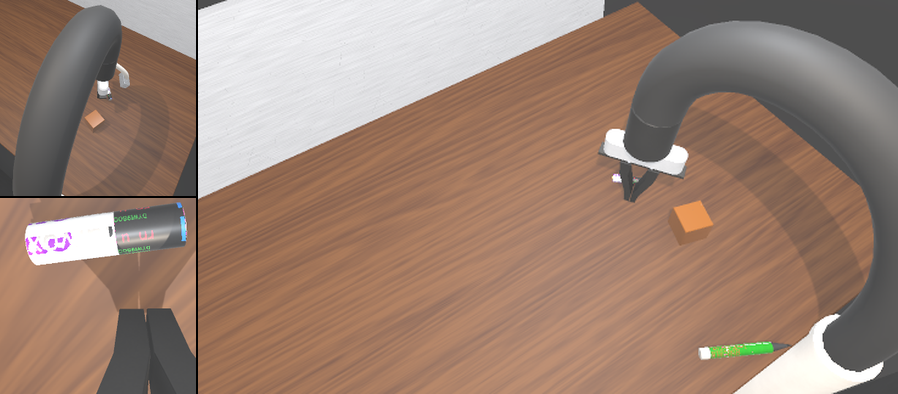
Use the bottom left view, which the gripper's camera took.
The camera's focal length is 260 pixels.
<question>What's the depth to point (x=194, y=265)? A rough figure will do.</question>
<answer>97 millimetres.</answer>
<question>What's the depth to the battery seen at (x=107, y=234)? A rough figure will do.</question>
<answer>79 millimetres.</answer>
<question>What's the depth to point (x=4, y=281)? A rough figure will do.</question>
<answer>109 millimetres.</answer>
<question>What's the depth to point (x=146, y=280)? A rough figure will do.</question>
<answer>103 millimetres.</answer>
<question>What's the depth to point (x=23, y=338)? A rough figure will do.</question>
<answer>126 millimetres.</answer>
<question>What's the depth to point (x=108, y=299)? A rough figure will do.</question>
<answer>109 millimetres.</answer>
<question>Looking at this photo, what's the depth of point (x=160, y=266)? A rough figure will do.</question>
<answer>99 millimetres.</answer>
